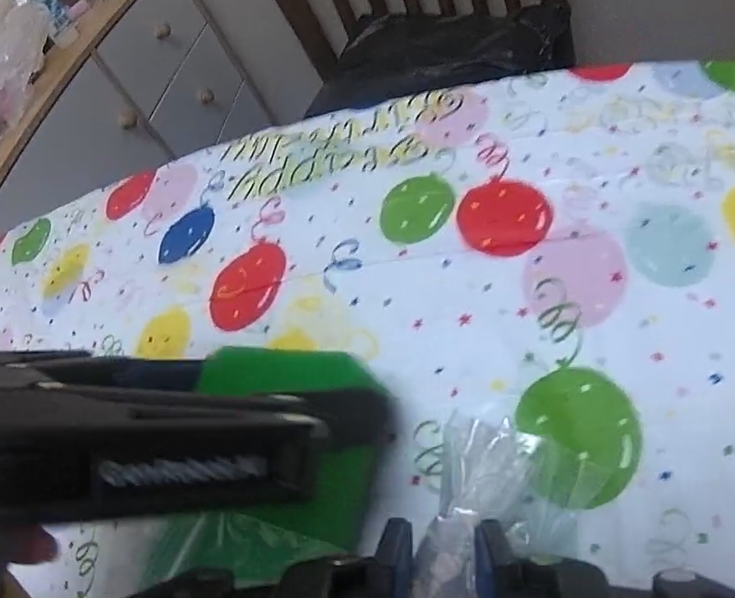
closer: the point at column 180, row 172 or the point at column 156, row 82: The point at column 180, row 172.
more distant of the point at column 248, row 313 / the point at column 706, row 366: The point at column 248, row 313.
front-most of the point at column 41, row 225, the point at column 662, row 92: The point at column 662, row 92.
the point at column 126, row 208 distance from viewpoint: 40 cm.
